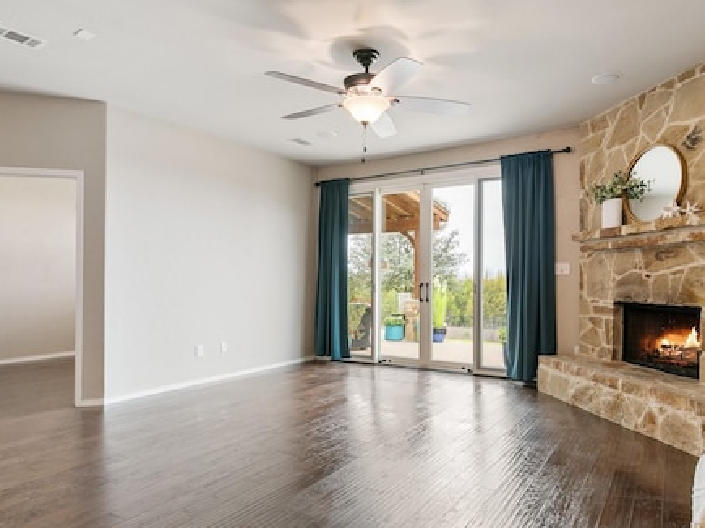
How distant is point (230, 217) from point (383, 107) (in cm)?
333

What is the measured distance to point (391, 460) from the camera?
3232 mm

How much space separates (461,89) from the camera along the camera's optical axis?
4.27 metres

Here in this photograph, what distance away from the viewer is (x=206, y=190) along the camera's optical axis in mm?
5947

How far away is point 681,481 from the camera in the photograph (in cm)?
273

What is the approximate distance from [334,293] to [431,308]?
1511 millimetres

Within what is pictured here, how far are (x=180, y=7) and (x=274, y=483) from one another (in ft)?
9.76

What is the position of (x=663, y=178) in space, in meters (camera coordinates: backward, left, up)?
(-3.97, -2.69, 0.74)

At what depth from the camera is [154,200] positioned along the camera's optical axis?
5398 millimetres

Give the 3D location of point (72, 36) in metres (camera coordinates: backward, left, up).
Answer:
(-3.61, 1.93, 1.58)

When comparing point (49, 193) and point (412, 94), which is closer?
point (412, 94)

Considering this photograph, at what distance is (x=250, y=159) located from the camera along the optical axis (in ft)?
21.4

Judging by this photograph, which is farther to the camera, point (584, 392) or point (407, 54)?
point (584, 392)

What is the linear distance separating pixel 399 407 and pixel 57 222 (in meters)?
6.36

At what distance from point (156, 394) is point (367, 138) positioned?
12.1 feet

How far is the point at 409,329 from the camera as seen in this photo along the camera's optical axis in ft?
22.0

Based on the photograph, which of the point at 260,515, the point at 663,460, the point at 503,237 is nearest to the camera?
the point at 260,515

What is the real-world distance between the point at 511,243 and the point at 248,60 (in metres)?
3.48

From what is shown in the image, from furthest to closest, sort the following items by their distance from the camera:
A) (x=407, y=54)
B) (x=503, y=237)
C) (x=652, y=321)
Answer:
1. (x=503, y=237)
2. (x=652, y=321)
3. (x=407, y=54)

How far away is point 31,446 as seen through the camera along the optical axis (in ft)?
12.2

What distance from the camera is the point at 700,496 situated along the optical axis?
1885 millimetres

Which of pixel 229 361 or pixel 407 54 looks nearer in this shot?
pixel 407 54

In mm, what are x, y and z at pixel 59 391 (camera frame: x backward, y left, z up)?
(-5553, 3147, -1384)
